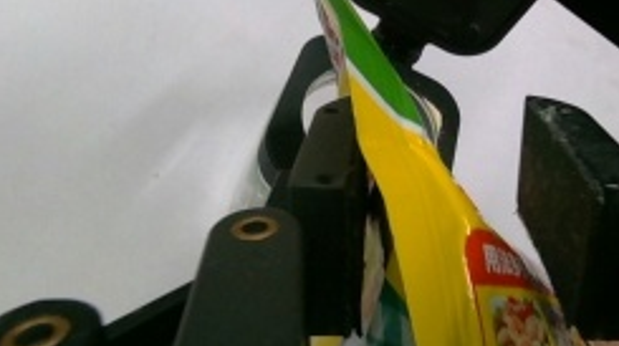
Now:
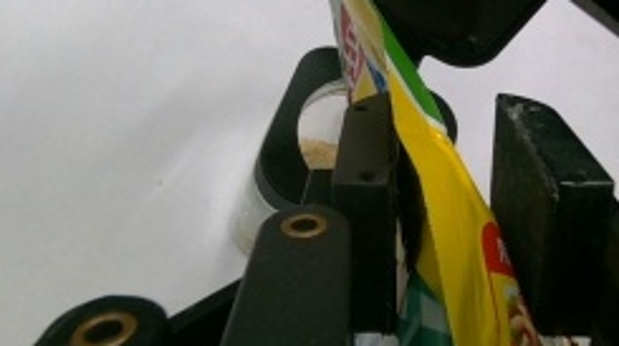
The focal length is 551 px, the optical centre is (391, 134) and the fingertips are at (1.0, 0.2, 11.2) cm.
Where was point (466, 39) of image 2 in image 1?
[468, 26]
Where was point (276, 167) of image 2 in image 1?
[282, 152]
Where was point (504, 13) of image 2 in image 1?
[506, 0]
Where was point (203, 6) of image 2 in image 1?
[199, 1]
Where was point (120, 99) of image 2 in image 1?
[115, 92]
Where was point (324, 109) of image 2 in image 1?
[327, 97]
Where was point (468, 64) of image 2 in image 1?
[471, 52]
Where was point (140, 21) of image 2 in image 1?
[135, 15]
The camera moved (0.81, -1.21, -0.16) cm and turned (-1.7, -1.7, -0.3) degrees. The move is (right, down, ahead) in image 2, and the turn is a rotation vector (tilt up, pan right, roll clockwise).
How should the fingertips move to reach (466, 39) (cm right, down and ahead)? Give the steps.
Same point in image 1: (468, 26)
Lens distortion: small
Corrected for the turn = (468, 26) rotated by (1.7, 1.7, 0.3) degrees = (486, 9)
Disparity in y = 9 - 39 = -30 px
Pixels from centre = 9 - 134 = -125 px
Depth = (focal length * move down - pixels from centre * move ahead) / disparity = (551 * (-1.21) - (-125) * (-0.16)) / (-30) = (-666.71 - 20) / (-30) = -686.71 / (-30) = 22.9 cm
Right of the camera = (x - centre x) * depth / focal length = (466 - 391) * 22.9 / 551 = 3.1 cm
Down from the camera = (y - centre y) * depth / focal length = (39 - 134) * 22.9 / 551 = -3.9 cm
From the fingertips = (right, down, depth) - fingertips = (3.1, -3.9, 22.9) - (1.0, 0.2, 11.2) = (2.1, -4.1, 11.7) cm
Between the fingers? no
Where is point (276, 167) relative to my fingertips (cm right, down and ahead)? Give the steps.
Same point in image 1: (282, 152)
Lens distortion: small
Corrected for the turn = (282, 152) rotated by (1.7, 1.7, 0.3) degrees = (299, 135)
Disparity in y = 135 - 167 = -32 px
Pixels from centre = 135 - 134 = 1 px
Depth = (focal length * move down - pixels from centre * move ahead) / disparity = (551 * (-1.21) - 1 * (-0.16)) / (-32) = (-666.71 - (-0.16)) / (-32) = -666.55 / (-32) = 20.8 cm
Right of the camera = (x - centre x) * depth / focal length = (276 - 391) * 20.8 / 551 = -4.3 cm
Down from the camera = (y - centre y) * depth / focal length = (167 - 134) * 20.8 / 551 = 1.2 cm
From the fingertips = (right, down, depth) - fingertips = (-4.3, 1.2, 20.8) - (1.0, 0.2, 11.2) = (-5.3, 1.0, 9.6) cm
Between the fingers? no
